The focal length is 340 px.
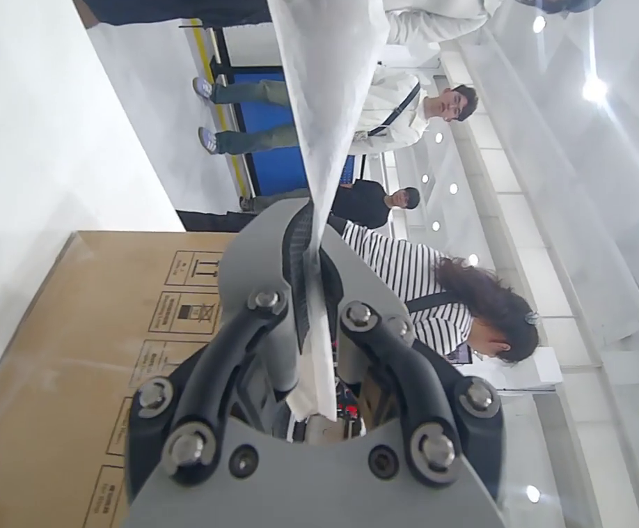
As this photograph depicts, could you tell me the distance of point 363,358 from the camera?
85mm

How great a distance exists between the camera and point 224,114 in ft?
7.859

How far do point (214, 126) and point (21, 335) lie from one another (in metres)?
2.317

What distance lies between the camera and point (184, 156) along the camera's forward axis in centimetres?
184.3

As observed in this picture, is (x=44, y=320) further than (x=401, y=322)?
Yes

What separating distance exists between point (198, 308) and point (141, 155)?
254 mm

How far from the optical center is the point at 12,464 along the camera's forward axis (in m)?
0.194

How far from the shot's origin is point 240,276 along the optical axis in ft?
0.326

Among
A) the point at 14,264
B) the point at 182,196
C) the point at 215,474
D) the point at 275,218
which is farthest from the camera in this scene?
the point at 182,196

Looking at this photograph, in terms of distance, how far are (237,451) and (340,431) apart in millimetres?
449

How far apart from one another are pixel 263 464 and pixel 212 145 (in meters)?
2.293

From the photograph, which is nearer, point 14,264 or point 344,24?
point 344,24

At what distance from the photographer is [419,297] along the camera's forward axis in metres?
0.992

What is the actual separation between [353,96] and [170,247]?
0.234 meters

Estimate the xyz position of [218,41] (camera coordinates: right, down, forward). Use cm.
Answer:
(-64.9, -142.7, 196.1)

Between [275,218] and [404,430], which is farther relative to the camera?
[275,218]

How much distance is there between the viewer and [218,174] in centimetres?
241.1

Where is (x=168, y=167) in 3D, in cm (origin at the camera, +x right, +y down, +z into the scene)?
(-79.1, -50.4, 167.8)

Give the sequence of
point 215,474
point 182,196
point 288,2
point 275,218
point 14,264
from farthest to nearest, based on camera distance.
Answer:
point 182,196 > point 14,264 > point 275,218 > point 288,2 > point 215,474

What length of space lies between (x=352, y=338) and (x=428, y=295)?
0.965 m

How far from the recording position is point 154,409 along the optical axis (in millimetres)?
71

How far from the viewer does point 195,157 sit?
1989mm

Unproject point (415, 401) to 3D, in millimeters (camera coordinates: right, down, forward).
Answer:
(19, 27, 70)
